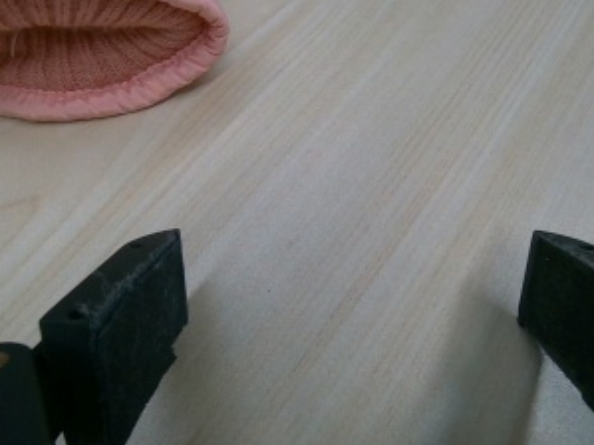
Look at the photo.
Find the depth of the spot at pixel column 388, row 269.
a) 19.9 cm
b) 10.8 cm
b)
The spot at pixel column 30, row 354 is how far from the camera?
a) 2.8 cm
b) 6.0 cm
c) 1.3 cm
b)
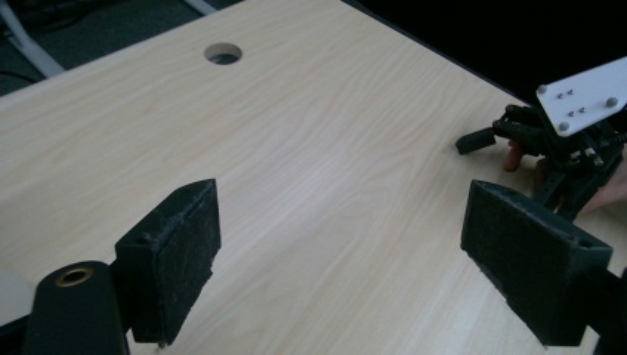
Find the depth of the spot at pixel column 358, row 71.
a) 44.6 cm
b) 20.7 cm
a)
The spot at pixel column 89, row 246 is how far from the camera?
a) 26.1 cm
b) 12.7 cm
a)
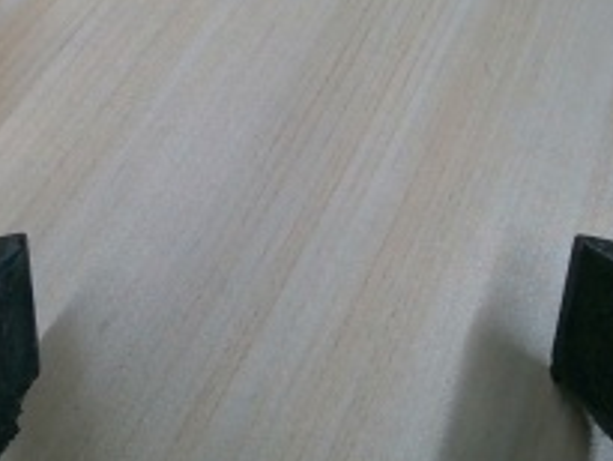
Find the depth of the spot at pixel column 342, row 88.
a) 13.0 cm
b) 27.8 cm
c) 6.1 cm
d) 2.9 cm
a)
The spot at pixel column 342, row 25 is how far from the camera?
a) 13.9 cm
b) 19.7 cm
a)
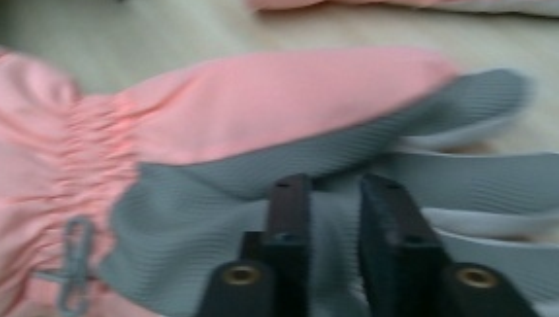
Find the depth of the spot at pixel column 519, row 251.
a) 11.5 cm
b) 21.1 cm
a)
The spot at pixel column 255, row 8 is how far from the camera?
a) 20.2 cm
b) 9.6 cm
a)
